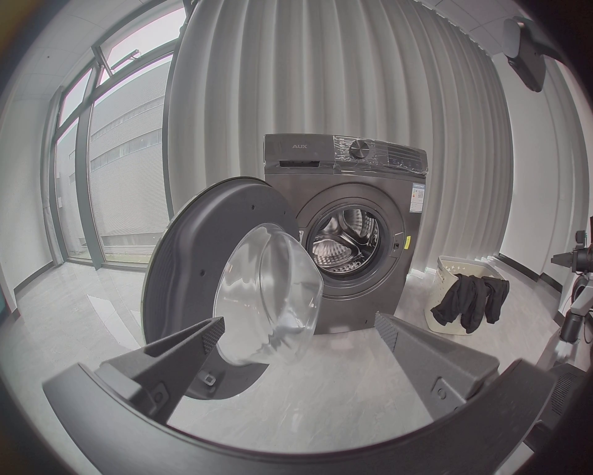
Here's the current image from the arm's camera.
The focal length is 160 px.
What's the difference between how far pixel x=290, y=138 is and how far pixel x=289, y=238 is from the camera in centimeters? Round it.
8 centimetres.
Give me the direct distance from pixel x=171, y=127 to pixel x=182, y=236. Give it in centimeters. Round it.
102 centimetres.
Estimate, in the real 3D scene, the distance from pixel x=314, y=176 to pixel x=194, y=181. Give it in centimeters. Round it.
73 centimetres.
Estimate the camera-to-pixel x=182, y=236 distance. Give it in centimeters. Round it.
15 centimetres.
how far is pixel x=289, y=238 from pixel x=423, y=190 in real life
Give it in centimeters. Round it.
54 centimetres.
